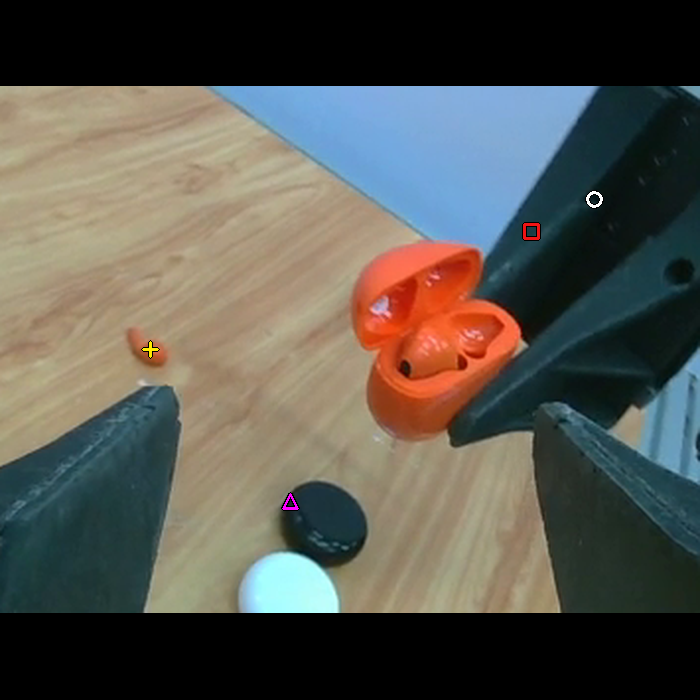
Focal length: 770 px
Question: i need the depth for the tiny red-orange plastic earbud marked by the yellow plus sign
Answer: 464 millimetres

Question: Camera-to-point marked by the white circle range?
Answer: 242 millimetres

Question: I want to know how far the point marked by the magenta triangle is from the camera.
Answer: 416 millimetres

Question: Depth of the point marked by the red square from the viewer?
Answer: 240 millimetres

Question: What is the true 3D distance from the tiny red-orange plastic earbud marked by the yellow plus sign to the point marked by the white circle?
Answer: 300 millimetres

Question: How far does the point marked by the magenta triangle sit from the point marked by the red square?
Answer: 230 millimetres

